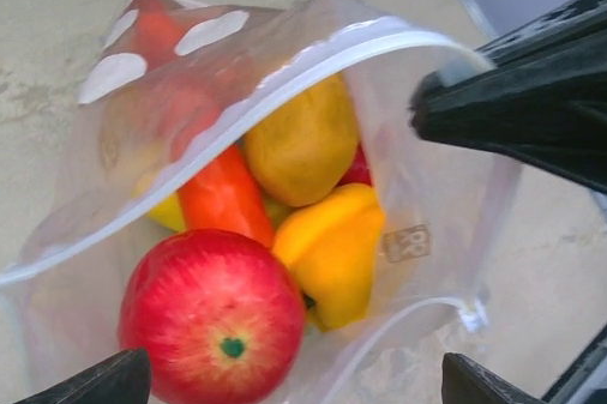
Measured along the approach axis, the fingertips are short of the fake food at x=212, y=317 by 0.036 m.
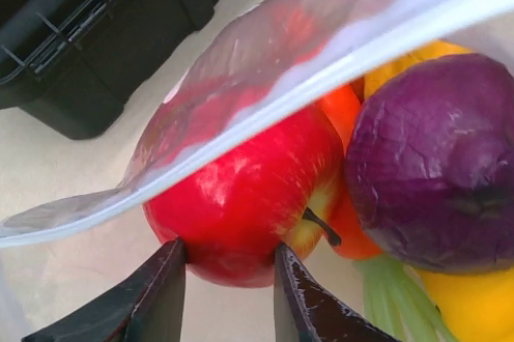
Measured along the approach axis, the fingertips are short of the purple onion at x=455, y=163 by 0.007 m.
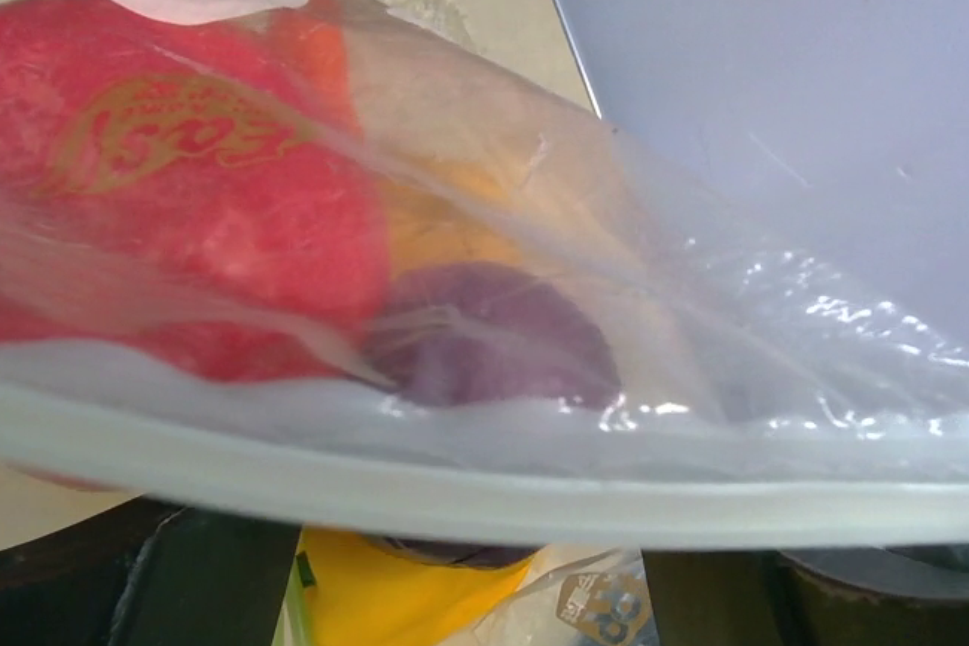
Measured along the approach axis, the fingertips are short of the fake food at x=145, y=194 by 0.065 m.
